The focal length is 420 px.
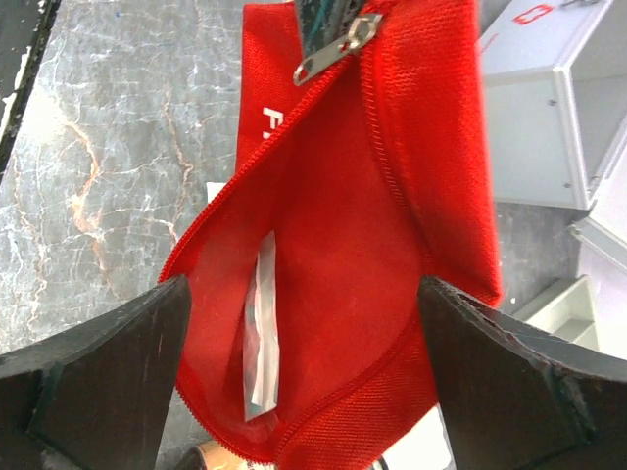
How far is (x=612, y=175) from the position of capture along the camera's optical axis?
451 mm

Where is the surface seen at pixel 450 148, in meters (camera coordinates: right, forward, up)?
(0.033, 0.101, 0.021)

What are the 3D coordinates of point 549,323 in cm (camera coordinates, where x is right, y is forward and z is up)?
(32.6, 58.6, -12.3)

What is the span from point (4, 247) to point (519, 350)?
0.980 feet

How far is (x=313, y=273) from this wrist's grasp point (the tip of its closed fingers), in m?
0.018

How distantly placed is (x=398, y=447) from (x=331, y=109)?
392mm

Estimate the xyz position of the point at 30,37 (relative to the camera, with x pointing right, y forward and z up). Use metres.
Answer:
(-0.185, 0.273, 0.129)

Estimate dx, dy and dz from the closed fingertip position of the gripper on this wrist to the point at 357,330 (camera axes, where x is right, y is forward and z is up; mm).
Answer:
(20, 8, -18)

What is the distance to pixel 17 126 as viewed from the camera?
269mm

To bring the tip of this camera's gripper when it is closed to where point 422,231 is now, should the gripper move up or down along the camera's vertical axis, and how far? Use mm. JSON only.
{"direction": "up", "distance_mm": 18}

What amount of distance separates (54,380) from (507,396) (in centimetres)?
8.4

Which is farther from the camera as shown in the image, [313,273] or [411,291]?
[313,273]

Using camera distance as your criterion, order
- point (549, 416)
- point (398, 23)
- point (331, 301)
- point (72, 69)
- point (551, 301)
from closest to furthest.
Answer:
point (549, 416)
point (398, 23)
point (331, 301)
point (72, 69)
point (551, 301)

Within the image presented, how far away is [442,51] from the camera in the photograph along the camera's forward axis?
9.2 centimetres

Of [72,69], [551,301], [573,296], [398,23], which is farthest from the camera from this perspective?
[573,296]

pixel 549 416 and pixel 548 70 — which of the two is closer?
pixel 549 416

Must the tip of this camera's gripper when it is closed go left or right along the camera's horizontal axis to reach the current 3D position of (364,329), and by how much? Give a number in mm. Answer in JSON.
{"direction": "right", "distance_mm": 23}

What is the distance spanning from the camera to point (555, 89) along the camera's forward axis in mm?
356

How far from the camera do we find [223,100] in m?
0.344

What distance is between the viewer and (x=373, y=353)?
0.153m

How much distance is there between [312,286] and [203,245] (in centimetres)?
4.6

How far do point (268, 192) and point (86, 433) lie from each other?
98 mm

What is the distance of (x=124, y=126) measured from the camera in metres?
0.303

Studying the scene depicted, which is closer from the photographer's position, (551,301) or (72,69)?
(72,69)

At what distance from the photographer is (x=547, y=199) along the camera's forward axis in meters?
0.446

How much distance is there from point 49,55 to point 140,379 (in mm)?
269

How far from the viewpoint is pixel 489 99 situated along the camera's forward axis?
40.5 cm
